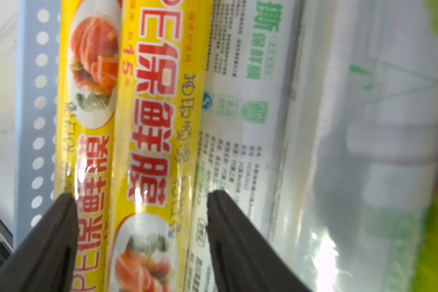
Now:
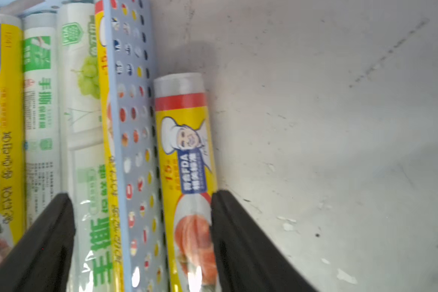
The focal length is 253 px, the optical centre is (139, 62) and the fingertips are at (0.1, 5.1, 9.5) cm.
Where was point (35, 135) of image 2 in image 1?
[233, 89]
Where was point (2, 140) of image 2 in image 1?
[182, 91]
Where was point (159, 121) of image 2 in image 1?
out of view
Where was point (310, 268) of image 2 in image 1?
out of view
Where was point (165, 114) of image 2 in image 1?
out of view
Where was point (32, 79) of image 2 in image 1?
out of view
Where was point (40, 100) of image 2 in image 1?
[256, 19]
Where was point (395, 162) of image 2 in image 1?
out of view
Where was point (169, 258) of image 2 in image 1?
out of view
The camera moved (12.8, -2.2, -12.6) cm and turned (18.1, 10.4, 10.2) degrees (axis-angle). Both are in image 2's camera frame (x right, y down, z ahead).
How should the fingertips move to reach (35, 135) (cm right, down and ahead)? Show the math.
Same point in image 1: (233, 89)
Lens distortion: small
Without the rotation = (233, 89) rotated by (-18.1, -10.4, -10.2) degrees = (199, 157)
Shift in x = 199 − 35 = 164 px
Pixels from centre = 199 − 139 = 60 px
Depth = (focal length × move right − pixels from centre × move ahead) / shift = (253 × 12.8 − 60 × (-12.6)) / 164 = (3238.4 − (-756)) / 164 = 3994.4 / 164 = 24.4 cm
Right of the camera ≈ -10.1 cm
Down from the camera ≈ 6.6 cm
Offset = (right, down, depth) − fingertips = (-10.1, 6.6, 24.4) − (0.1, 5.1, 9.5) = (-10.2, 1.5, 14.9) cm
Between the fingers? no
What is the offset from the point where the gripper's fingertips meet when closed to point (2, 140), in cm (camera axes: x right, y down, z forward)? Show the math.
Same point in image 1: (182, 91)
Lens distortion: small
Without the rotation = (182, 91) rotated by (-18.1, -10.4, -10.2) degrees = (149, 172)
Shift in x = 149 − 2 = 147 px
Pixels from centre = 149 − 139 = 10 px
Depth = (focal length × move right − pixels from centre × move ahead) / shift = (253 × 12.8 − 10 × (-12.6)) / 147 = (3238.4 − (-126)) / 147 = 3364.4 / 147 = 22.9 cm
Right of the camera ≈ -12.5 cm
Down from the camera ≈ 6.6 cm
Offset = (right, down, depth) − fingertips = (-12.5, 6.6, 22.9) − (0.1, 5.1, 9.5) = (-12.6, 1.5, 13.4) cm
Between the fingers? no
